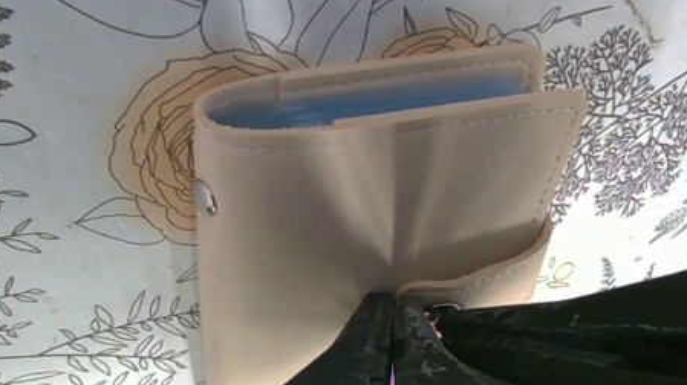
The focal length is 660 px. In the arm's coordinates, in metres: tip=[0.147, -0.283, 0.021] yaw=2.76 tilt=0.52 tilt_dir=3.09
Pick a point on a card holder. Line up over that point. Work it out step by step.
Card holder: pixel (380, 164)
Spot straight below the gripper: (365, 271)
Error right in the image: about -0.002 m
Error up in the image: about 0.041 m
Image right, in the arm's axes = (cos(yaw), sin(yaw)) = (cos(2.76), sin(2.76)) = (-0.928, 0.372)
Image up, in the arm's axes = (-sin(yaw), cos(yaw)) = (-0.372, -0.928)
Move = error right * image right + error up * image up = -0.002 * (-0.928, 0.372) + 0.041 * (-0.372, -0.928) = (-0.013, -0.039) m
Goal = tip + move = (0.147, -0.283) + (-0.013, -0.039) = (0.134, -0.322) m
Length of the move = sqrt((-0.013)^2 + (-0.039)^2) = 0.041 m
Lined up before moving (within 0.02 m)? 0.041 >= 0.02, so no
